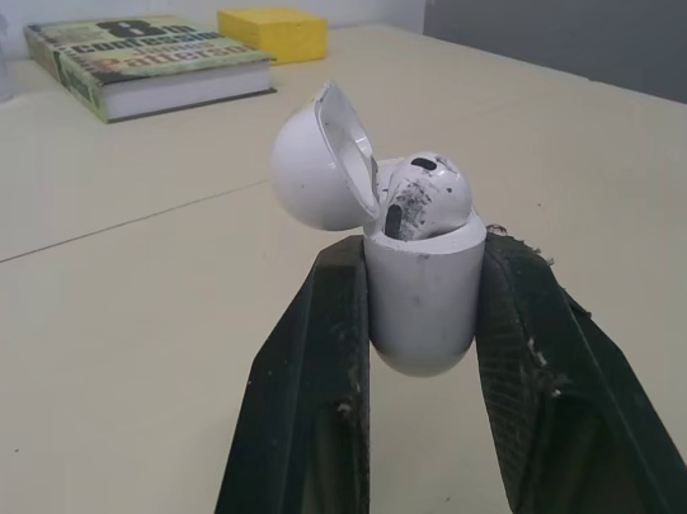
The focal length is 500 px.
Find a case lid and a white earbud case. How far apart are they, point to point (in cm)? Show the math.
Case lid: pixel (320, 160), depth ≈ 7.1 cm
White earbud case: pixel (418, 284), depth ≈ 7.5 cm
Difference in the image plane ≈ 2.3 cm
Depth difference = 7.5 - 7.1 = 0.4 cm
Distance = √(difference in the image plane² + depth difference²) = √(2.3² + 0.4²) = 2.3 cm
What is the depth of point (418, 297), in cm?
7.6
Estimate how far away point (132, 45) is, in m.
0.489
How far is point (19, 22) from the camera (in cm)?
52.5
